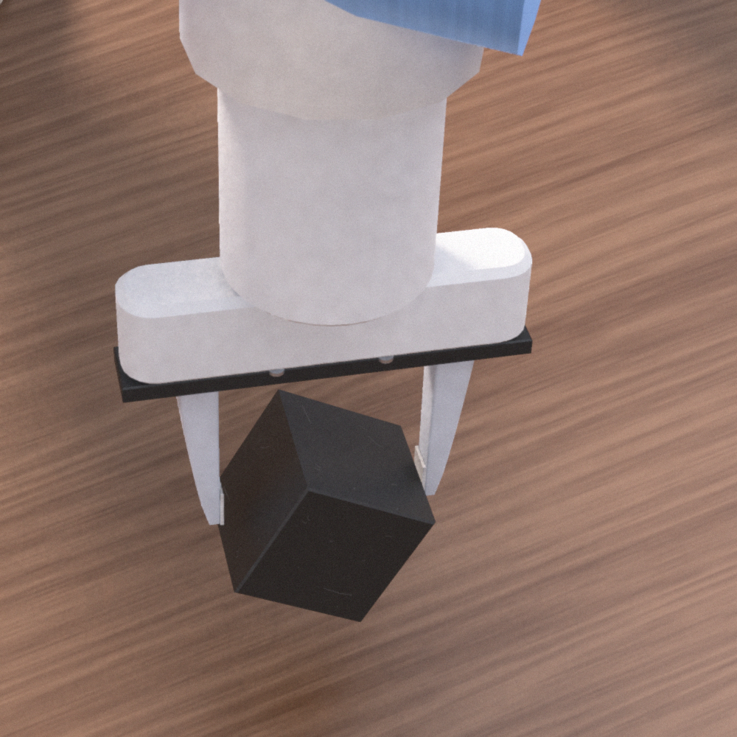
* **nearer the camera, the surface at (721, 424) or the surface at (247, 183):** the surface at (247, 183)
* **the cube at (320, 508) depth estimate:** 61 cm
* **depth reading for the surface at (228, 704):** 71 cm
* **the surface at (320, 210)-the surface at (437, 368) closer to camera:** the surface at (320, 210)
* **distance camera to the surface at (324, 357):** 58 cm
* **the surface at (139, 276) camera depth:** 57 cm
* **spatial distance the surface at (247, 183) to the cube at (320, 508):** 12 cm
